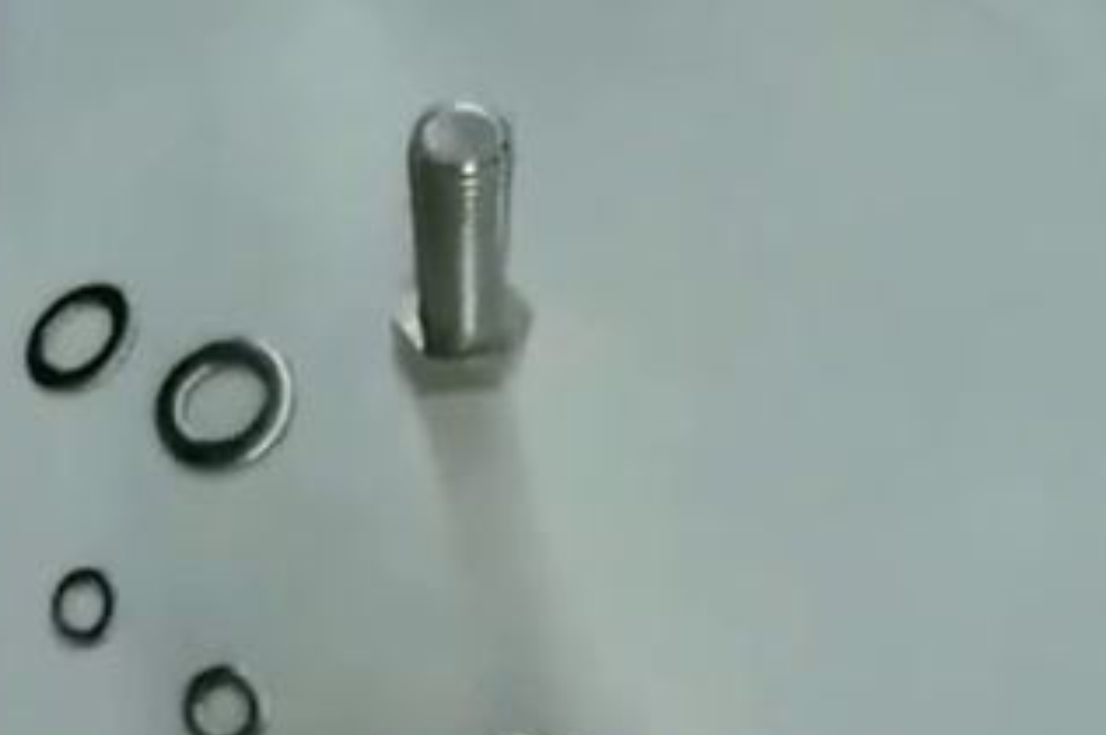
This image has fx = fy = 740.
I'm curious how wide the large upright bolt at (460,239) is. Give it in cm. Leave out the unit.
1.9
